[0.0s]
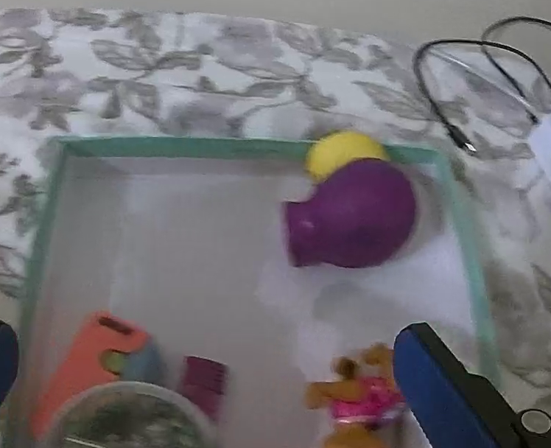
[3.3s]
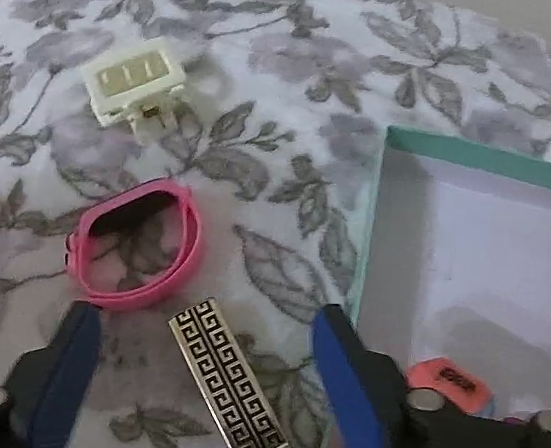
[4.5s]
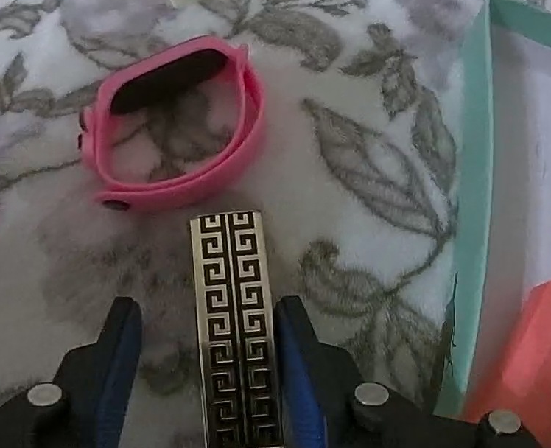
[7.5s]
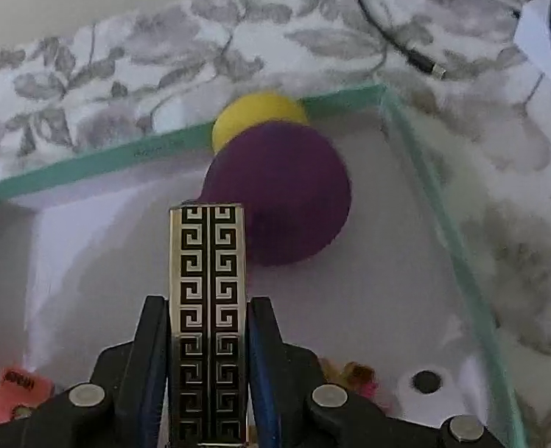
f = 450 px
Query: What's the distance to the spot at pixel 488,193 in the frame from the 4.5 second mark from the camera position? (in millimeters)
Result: From the lens, the spot at pixel 488,193 in the frame from the 4.5 second mark is about 109 millimeters away.
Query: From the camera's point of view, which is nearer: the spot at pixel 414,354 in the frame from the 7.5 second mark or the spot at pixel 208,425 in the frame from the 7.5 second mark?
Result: Comparing the spot at pixel 414,354 in the frame from the 7.5 second mark with the spot at pixel 208,425 in the frame from the 7.5 second mark, the nearer to the camera is the spot at pixel 208,425 in the frame from the 7.5 second mark.
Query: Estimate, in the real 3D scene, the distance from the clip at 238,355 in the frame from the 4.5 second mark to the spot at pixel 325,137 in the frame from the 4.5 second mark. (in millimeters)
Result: The actual distance between the clip at 238,355 in the frame from the 4.5 second mark and the spot at pixel 325,137 in the frame from the 4.5 second mark is close to 76 millimeters.
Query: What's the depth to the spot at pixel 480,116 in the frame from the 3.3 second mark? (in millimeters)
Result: The distance between the lens and the spot at pixel 480,116 in the frame from the 3.3 second mark is 233 millimeters.
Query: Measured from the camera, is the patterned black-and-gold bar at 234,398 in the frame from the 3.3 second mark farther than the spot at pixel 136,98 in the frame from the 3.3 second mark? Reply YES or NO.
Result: NO
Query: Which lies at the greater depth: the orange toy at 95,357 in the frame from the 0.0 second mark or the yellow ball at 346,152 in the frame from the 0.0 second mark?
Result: Ranking the orange toy at 95,357 in the frame from the 0.0 second mark and the yellow ball at 346,152 in the frame from the 0.0 second mark by depth, the farther comes out as the yellow ball.
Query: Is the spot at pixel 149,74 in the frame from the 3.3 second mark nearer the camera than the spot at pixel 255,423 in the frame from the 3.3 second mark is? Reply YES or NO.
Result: NO
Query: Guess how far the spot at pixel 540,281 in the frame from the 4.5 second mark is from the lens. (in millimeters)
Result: Seen from the camera, the spot at pixel 540,281 in the frame from the 4.5 second mark lies at a depth of 130 millimeters.
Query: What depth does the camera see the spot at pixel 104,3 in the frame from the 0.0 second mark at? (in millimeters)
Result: The range from the camera to the spot at pixel 104,3 in the frame from the 0.0 second mark is 369 millimeters.
